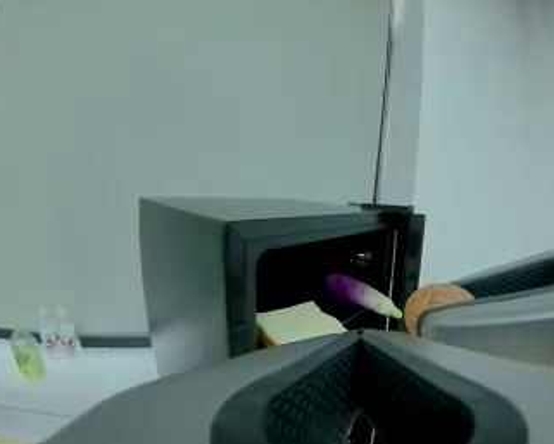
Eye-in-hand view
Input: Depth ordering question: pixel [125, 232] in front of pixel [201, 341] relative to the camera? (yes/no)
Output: no
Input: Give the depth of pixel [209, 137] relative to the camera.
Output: about 92.7 cm
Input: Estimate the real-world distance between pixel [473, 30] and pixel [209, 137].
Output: about 135.6 cm
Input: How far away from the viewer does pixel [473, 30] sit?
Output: about 85.5 cm
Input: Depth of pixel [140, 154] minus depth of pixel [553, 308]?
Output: about 82.3 cm
